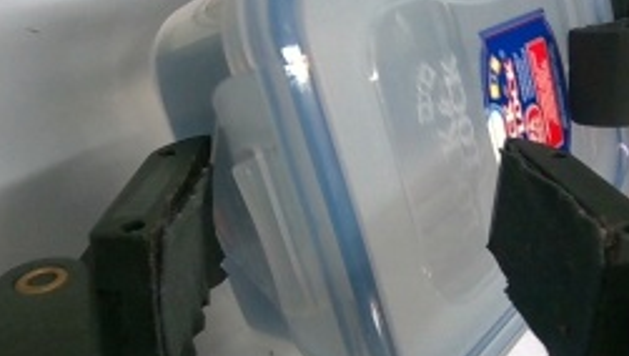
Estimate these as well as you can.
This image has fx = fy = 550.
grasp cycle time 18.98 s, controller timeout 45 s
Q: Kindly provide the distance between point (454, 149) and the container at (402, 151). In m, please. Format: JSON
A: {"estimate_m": 0.013}
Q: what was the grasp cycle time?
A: The grasp cycle time was 18.98 s.
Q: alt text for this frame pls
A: A clear plastic food container with a blue seal sits between dark gripper fingers.
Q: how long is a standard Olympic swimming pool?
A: 50 metres
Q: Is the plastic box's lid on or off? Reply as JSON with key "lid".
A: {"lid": "on"}
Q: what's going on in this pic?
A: A gripper's dark, worn fingers are positioned around a translucent plastic box that has a blue and red label on it, over a pale grey surface.
